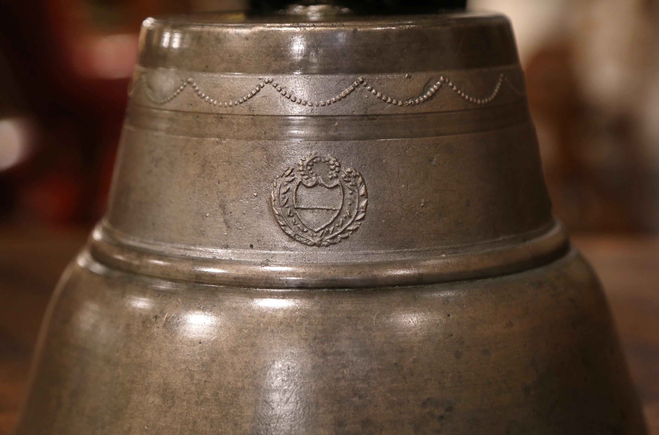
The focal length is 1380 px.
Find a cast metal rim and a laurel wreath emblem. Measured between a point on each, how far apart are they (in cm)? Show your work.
Cast metal rim: pixel (331, 271), depth ≈ 43.7 cm
Laurel wreath emblem: pixel (326, 180), depth ≈ 44.1 cm
Gap across the image ≈ 2.9 cm
Depth gap = 44.1 - 43.7 = 0.4 cm
Straight-line distance = √(gap across the image² + depth gap²) = √(2.9² + 0.4²) = 2.9 cm
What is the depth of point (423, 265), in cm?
44.2
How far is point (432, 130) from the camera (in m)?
0.446
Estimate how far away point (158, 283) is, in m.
0.456
